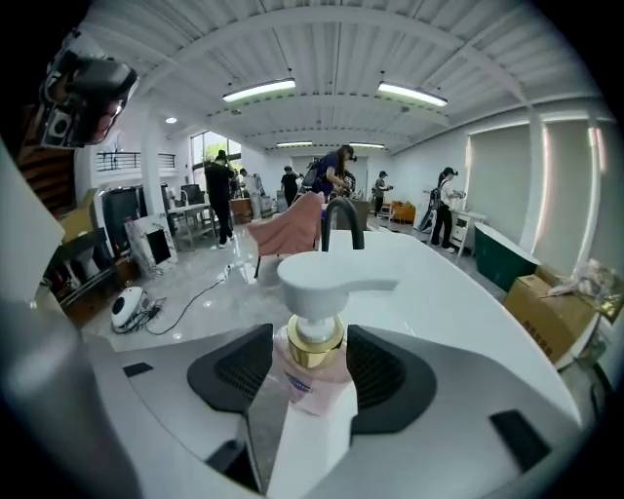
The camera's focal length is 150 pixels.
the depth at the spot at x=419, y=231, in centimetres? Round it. Approximately 349cm.
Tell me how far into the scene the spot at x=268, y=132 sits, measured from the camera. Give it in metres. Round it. Approximately 3.73m.
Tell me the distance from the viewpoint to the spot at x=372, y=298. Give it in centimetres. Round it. Approximately 102cm.
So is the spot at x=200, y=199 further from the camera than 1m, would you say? Yes.
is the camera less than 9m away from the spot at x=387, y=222 Yes.
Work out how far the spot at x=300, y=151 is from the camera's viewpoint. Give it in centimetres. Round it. Approximately 495cm.
